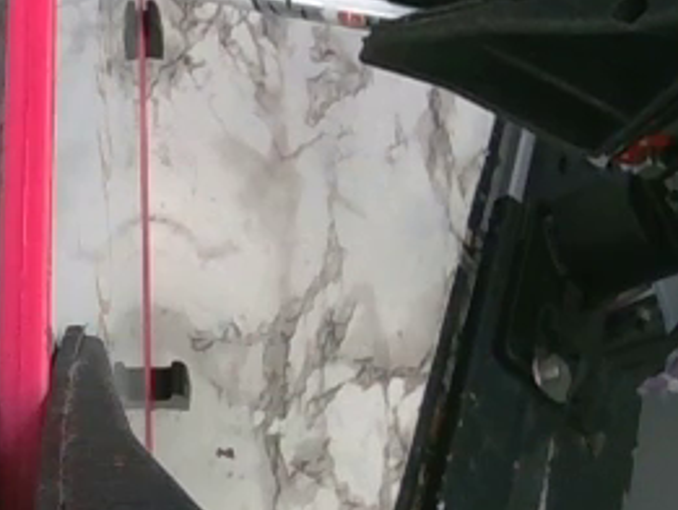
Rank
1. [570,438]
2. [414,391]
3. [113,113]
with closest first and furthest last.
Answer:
[113,113], [414,391], [570,438]

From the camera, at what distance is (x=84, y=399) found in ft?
0.372

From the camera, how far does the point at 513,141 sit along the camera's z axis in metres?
0.690

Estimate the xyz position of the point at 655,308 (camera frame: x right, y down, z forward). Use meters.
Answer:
(0.177, 0.030, 0.705)

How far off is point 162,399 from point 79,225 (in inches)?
3.06

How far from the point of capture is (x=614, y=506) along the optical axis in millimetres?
641

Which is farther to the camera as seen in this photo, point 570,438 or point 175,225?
point 570,438

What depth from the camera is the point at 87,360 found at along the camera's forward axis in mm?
130

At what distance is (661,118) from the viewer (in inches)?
13.91

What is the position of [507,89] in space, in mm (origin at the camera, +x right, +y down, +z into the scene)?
(50, -52, 368)

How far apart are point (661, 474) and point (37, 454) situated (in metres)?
0.628

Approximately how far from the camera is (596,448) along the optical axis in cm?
64.7

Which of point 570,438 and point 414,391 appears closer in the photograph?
point 414,391

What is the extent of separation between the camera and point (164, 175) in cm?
49.2

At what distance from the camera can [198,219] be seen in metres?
0.499

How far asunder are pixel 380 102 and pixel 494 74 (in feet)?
0.863

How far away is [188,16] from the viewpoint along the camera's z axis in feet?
1.760

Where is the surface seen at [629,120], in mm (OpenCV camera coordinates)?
(84, -40, 361)

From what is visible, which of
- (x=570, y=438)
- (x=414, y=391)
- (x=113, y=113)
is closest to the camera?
(x=113, y=113)

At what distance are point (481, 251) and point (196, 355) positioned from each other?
0.217 meters

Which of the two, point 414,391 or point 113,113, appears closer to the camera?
point 113,113

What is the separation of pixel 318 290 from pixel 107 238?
0.394 ft

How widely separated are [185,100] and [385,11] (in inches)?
7.02
